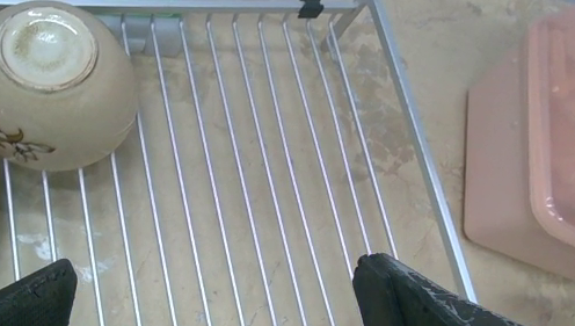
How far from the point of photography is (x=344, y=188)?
469 mm

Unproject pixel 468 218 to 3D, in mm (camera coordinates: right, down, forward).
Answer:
(174, 54, 494)

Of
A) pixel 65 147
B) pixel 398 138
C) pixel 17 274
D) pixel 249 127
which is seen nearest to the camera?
pixel 65 147

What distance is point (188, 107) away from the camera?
43.6 centimetres

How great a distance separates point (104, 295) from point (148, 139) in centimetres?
13.1

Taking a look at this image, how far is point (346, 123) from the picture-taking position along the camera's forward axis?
1.627ft

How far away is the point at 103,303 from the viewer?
13.86 inches

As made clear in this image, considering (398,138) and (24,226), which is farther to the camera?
(398,138)

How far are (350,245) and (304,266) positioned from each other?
0.05m

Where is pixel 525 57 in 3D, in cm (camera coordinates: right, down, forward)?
(21.5, -9.6, 47.2)

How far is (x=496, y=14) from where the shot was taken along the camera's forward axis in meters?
0.65

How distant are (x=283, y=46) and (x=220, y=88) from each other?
0.282 feet

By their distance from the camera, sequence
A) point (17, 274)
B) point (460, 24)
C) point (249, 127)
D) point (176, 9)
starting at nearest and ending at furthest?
point (17, 274) < point (176, 9) < point (249, 127) < point (460, 24)

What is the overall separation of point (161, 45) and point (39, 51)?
0.479 feet

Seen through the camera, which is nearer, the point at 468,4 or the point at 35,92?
the point at 35,92

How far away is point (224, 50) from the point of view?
0.47m

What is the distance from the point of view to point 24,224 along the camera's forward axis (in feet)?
1.15

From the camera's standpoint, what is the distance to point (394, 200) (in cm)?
48.6

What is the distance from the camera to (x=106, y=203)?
0.38m

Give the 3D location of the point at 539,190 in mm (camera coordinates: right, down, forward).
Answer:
(197, 22, 404)

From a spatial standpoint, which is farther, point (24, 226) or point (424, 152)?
point (424, 152)

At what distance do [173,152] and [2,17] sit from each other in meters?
0.17

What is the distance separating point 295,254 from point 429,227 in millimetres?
147
